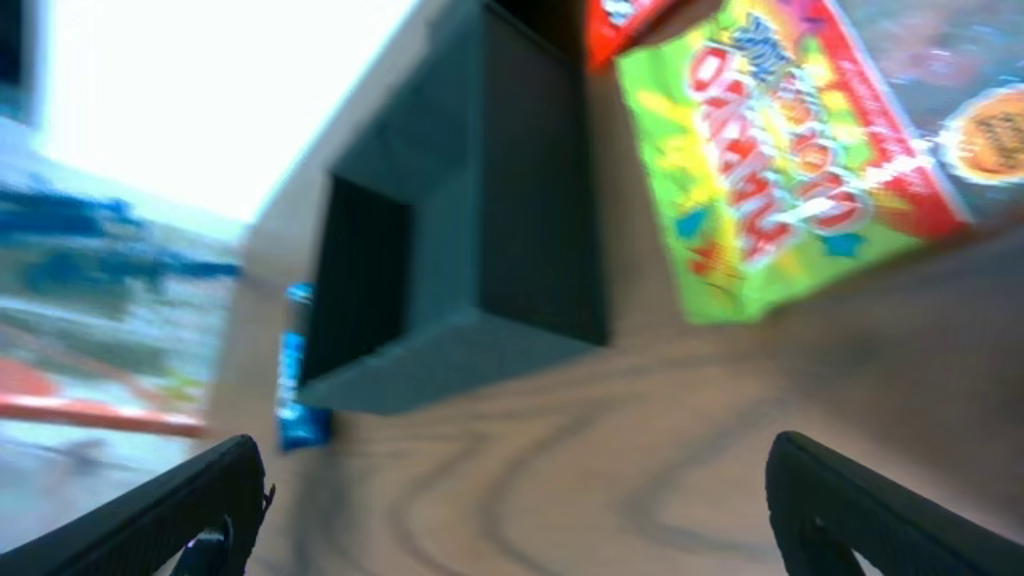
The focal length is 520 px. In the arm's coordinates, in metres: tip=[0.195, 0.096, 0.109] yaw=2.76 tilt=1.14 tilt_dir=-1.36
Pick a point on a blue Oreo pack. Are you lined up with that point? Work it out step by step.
Blue Oreo pack: at (304, 423)
Going straight down, the gripper lands at: (804, 497)
Offset right in the image ≈ -0.386 m
Offset up in the image ≈ 0.067 m
Image right, in the arm's axes = (cos(yaw), sin(yaw)) = (cos(2.76), sin(2.76)) = (-0.928, 0.372)
Image up, in the arm's axes = (-sin(yaw), cos(yaw)) = (-0.372, -0.928)
Move = offset right × image right + offset up × image up = -0.386 × (-0.928, 0.372) + 0.067 × (-0.372, -0.928) = (0.333, -0.206) m
Target = tip + move = (0.195, 0.096) + (0.333, -0.206) = (0.528, -0.110) m
Distance to move = √(0.333² + (-0.206)²) = 0.392 m
Lined up (within 0.02 m)? 0.392 ≥ 0.02, so no
